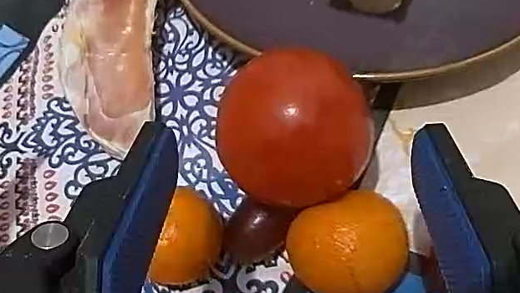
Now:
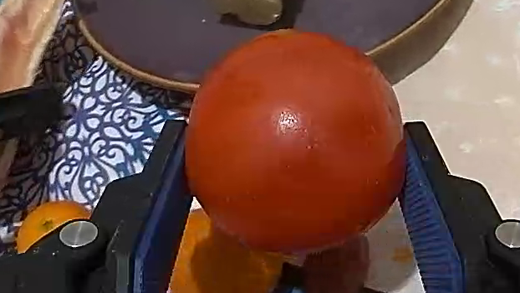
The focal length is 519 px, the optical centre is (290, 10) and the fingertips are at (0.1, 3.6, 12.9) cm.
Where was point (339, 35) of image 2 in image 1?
[449, 31]
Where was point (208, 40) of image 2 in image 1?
[315, 23]
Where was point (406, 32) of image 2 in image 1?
out of view
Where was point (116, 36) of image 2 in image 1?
[221, 12]
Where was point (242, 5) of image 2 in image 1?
out of view
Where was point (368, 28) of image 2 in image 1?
[477, 27]
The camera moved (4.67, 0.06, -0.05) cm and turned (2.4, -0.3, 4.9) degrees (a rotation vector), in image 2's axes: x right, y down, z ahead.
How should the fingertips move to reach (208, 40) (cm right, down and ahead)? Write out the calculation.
Match in image 1: (315, 23)
Lens distortion: small
With the camera's turn undone = (315, 23) rotated by (-2.4, 0.3, -4.9) degrees = (320, 42)
Parallax in x = 320 - 208 = 112 px
Pixels from centre = 320 - 290 = 30 px
Depth = (focal length * move right - pixels from centre * move ahead) / parallax = (519 * 4.67 - 30 * (-0.05)) / 112 = (2423.73 - (-1.5)) / 112 = 2425.23 / 112 = 21.7 cm
Right of the camera = (x - centre x) * depth / focal length = (208 - 290) * 21.7 / 519 = -3.4 cm
Down from the camera = (y - centre y) * depth / focal length = (40 - 10) * 21.7 / 519 = 1.3 cm
Offset = (right, down, depth) - fingertips = (-3.4, 1.3, 21.7) - (0.1, 3.6, 12.9) = (-3.5, -2.3, 8.8) cm
If I closed now, would that point be between the fingertips? no
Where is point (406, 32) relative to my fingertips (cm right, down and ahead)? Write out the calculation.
Match in image 1: out of view, so can't triangulate
Depth ~ 17.3 cm
Right of the camera = (x - centre x) * depth / focal length = (406 - 290) * 17.3 / 519 = 3.9 cm
Down from the camera = (y - centre y) * depth / focal length = (32 - 10) * 17.3 / 519 = 0.7 cm
Offset = (right, down, depth) - fingertips = (3.9, 0.7, 17.3) - (0.1, 3.6, 12.9) = (3.8, -2.9, 4.4) cm
If I closed now, would that point be between the fingertips? no
